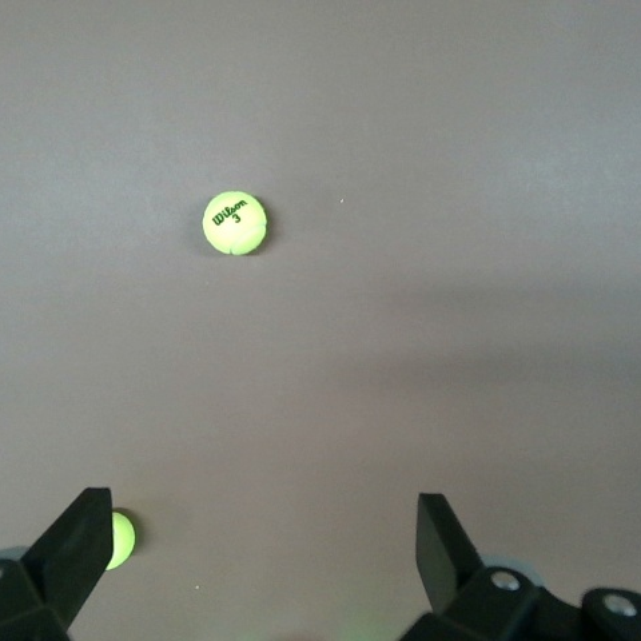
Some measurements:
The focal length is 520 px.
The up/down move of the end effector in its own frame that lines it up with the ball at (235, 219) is 5.5 inches up.
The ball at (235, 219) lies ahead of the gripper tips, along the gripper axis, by 15.3 inches.
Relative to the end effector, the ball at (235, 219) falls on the left.
